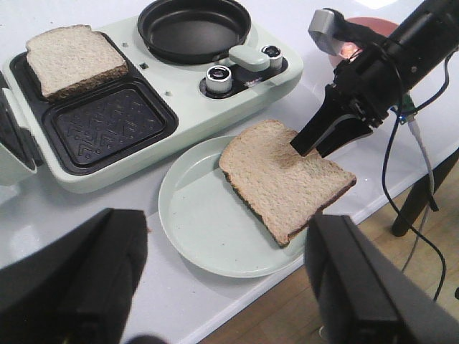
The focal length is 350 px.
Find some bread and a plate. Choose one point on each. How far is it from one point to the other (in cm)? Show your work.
Bread: pixel (284, 185), depth: about 39.5 cm
Plate: pixel (209, 225), depth: about 38.9 cm
Offset in the image plane: about 9.4 cm
Depth offset = 39.5 - 38.9 = 0.6 cm
Total distance = sqrt(offset in the image plane^2 + depth offset^2) = sqrt(9.4^2 + 0.6^2) = 9.4 cm
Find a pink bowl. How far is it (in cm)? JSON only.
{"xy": [383, 26], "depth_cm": 56.0}
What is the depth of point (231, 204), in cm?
40.8
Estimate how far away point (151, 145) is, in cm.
39.1
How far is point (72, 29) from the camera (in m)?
0.512
